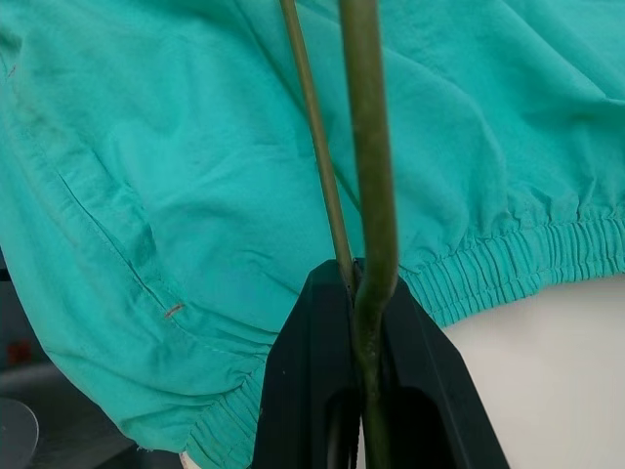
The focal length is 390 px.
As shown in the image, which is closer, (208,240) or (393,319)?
(393,319)

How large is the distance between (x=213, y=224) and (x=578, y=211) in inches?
5.24

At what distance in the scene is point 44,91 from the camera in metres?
0.14

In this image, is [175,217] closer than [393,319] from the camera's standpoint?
No

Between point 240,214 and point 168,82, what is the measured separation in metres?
0.06

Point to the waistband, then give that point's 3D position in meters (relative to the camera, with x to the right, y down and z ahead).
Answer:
(508, 274), at (0.066, 0.013, 0.125)

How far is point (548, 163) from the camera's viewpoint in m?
0.14

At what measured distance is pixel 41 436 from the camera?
0.862 feet

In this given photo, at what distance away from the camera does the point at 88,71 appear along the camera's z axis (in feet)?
0.46

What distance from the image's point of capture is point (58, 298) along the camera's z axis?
0.13 m

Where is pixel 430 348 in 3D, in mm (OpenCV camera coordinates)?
(21, 19, 65)

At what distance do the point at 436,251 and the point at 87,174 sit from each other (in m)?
0.12

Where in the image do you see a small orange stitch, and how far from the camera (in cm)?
(172,310), 13.4 cm

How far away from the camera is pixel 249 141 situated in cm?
13.3

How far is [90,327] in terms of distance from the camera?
127 mm

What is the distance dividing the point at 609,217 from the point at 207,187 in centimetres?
14.6

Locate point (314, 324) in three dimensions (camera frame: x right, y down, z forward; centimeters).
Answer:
(0.1, 1.6, 6.6)

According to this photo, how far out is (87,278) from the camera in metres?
0.13
